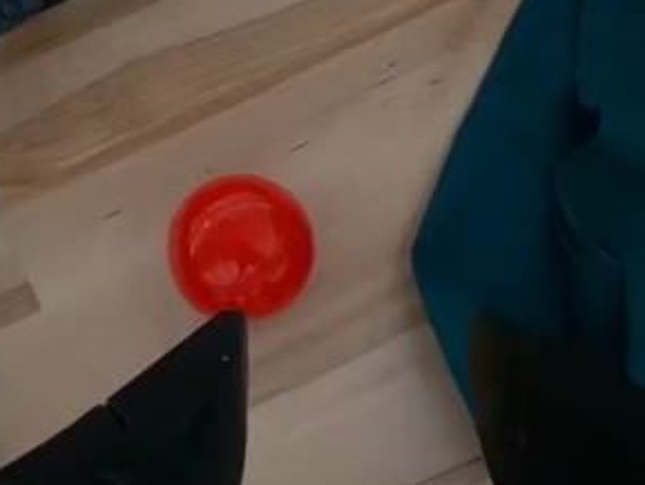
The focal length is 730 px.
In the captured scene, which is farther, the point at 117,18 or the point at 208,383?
the point at 117,18

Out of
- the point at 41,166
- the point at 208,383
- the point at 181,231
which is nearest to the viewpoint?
the point at 208,383

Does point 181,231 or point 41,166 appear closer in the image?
point 181,231

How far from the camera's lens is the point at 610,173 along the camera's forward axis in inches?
11.39

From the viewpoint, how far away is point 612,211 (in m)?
0.294

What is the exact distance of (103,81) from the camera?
0.288m

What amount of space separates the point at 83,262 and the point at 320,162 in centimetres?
10.4

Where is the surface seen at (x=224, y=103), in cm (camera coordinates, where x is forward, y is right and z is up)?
(29.3, -4.0, 5.7)

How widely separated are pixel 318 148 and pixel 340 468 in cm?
13.1

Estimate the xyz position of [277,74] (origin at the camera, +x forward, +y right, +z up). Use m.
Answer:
(0.294, -0.019, 0.069)

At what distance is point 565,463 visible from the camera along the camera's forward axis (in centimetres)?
7.8

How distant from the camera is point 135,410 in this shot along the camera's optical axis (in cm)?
7.2

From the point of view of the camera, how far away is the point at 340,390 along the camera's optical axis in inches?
11.74

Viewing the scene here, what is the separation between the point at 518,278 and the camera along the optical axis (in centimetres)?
29.9

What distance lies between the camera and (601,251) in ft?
0.930

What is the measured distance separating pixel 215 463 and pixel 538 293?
0.241 metres

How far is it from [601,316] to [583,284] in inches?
0.53

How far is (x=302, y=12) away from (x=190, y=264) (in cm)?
11.7

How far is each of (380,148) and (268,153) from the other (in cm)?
4.6

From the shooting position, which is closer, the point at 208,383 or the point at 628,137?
the point at 208,383

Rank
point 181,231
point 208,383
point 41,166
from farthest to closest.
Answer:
point 41,166 → point 181,231 → point 208,383

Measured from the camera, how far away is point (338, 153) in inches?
11.68

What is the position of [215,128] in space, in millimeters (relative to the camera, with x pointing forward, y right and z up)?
(292, -44, 46)
